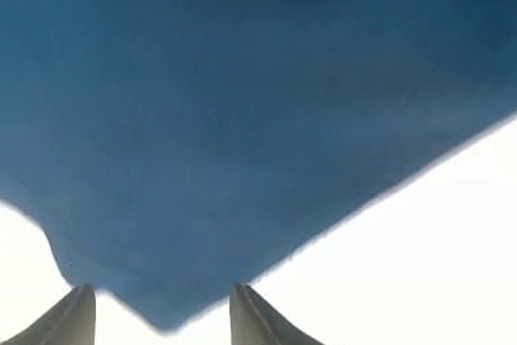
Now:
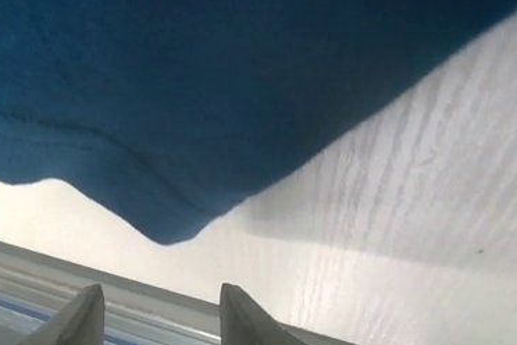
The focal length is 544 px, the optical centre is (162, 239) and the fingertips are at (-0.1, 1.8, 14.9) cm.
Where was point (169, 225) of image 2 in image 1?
[163, 307]
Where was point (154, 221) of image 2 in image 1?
[150, 301]
